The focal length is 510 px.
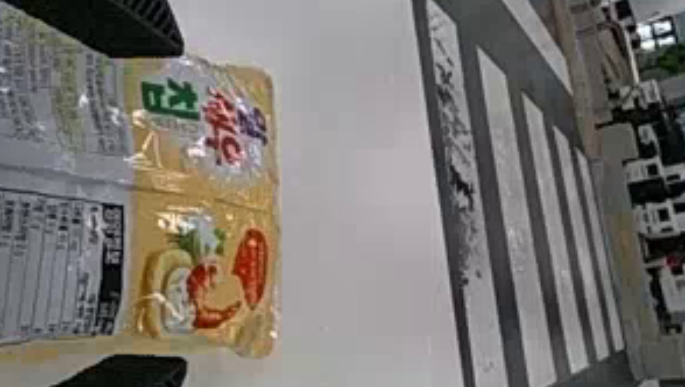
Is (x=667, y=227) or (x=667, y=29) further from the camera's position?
(x=667, y=29)

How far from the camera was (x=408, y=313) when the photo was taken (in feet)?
1.688

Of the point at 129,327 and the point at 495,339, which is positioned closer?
the point at 129,327

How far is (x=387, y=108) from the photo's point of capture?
0.577 m

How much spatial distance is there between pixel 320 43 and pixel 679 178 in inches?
385.07

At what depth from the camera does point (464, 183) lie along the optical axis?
2.694 meters

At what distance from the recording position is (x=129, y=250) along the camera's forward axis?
230 mm

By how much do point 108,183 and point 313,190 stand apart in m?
0.224

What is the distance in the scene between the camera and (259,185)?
11.87 inches

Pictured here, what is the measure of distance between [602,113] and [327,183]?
22.486ft

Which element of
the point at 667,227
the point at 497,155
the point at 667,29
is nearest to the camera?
the point at 497,155

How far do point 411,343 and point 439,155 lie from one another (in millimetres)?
2075

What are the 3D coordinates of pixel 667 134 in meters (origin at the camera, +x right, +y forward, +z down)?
(5.706, 8.515, -1.048)

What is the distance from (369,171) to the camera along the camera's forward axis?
20.32 inches

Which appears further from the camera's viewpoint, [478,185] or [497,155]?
[497,155]

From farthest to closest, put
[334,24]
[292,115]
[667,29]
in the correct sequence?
[667,29] → [334,24] → [292,115]

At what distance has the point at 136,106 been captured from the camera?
25.0 centimetres

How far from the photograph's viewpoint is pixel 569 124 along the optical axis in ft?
18.328

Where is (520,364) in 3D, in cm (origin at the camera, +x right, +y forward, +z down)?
(100.4, 276.5, 96.5)

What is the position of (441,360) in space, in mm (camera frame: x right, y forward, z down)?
(109, 546, 183)

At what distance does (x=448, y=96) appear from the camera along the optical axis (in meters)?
2.777

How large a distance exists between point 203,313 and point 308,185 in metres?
0.198

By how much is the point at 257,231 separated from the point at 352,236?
0.607 feet
